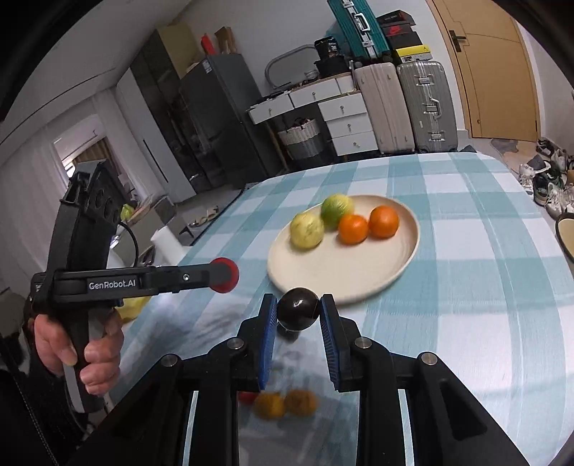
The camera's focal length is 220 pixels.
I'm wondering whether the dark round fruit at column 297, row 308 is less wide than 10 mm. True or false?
False.
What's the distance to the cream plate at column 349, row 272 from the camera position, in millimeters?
The depth is 257 mm.
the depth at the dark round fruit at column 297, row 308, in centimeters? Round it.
The dark round fruit at column 297, row 308 sits about 13 cm away.
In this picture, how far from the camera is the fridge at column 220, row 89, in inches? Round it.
Maybe 63 in.
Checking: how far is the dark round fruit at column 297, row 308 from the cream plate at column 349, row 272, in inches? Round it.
Around 6 in.
